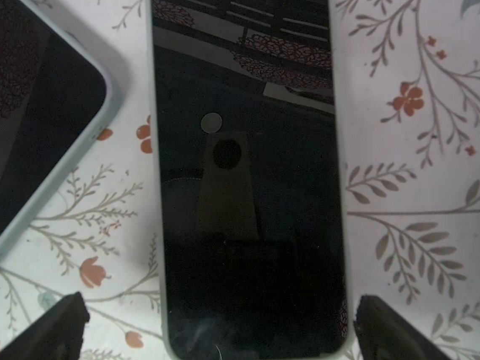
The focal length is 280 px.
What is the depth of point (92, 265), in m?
0.122
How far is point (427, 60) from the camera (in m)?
0.125
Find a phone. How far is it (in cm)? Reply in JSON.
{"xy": [246, 146], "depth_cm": 11.7}
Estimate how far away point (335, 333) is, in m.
0.114
